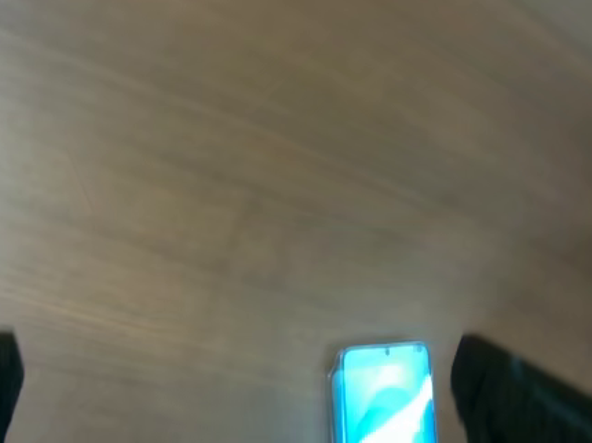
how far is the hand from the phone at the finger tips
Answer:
About 21.3 centimeters
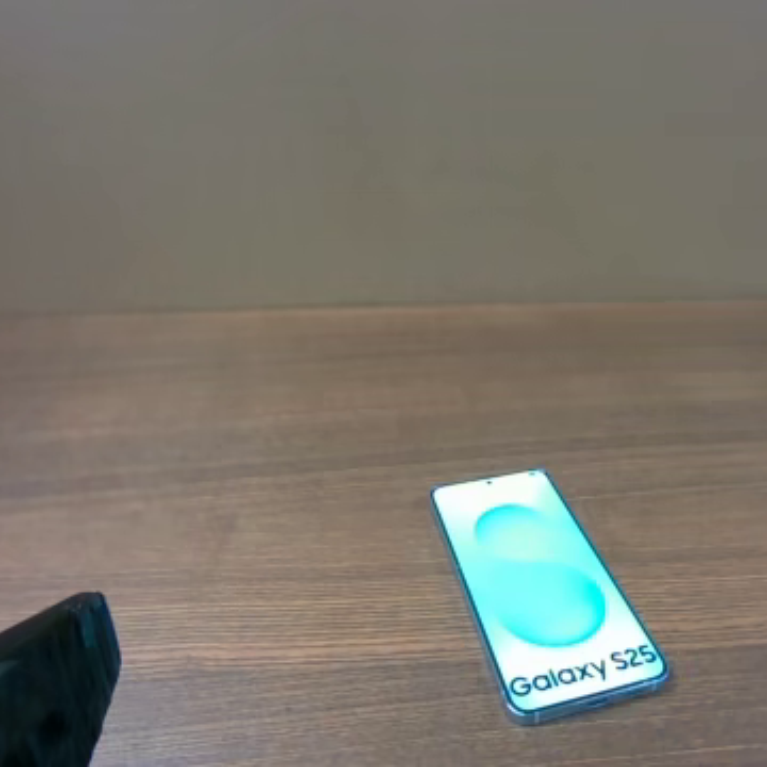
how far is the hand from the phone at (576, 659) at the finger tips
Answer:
About 21.1 centimeters
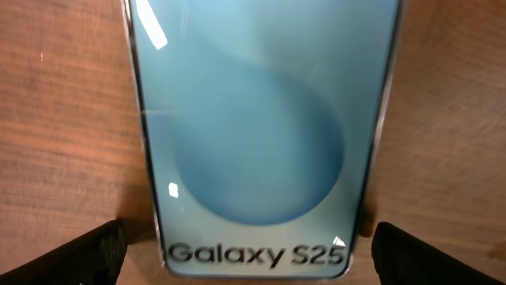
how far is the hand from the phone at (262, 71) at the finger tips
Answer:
About 5.9 centimeters
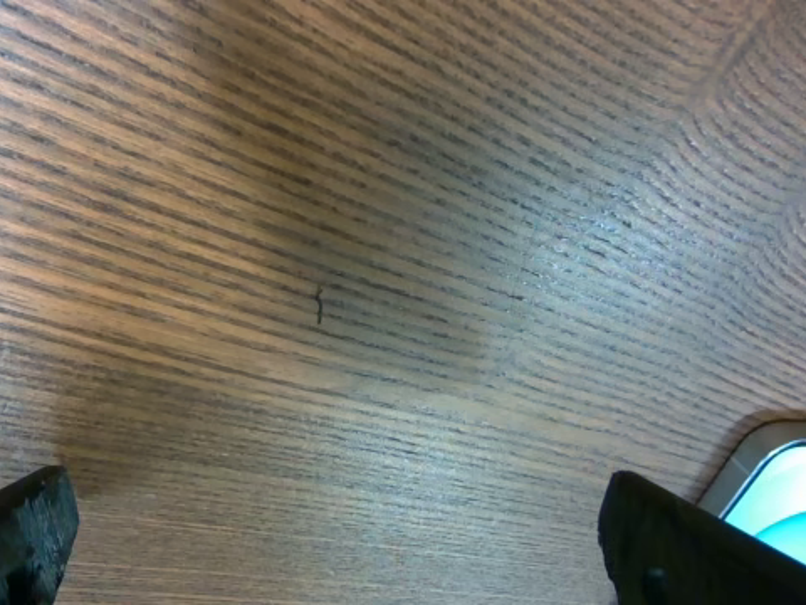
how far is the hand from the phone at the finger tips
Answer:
About 13.2 centimeters
